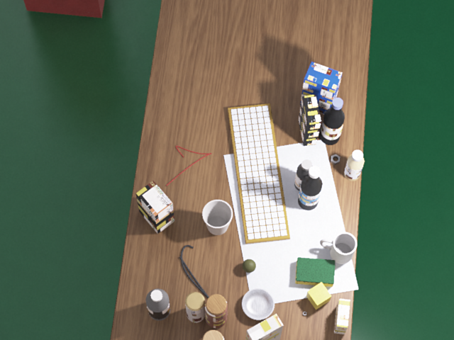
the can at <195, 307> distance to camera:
288 centimetres
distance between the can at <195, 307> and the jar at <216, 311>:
6 centimetres
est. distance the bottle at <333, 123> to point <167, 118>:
51 centimetres
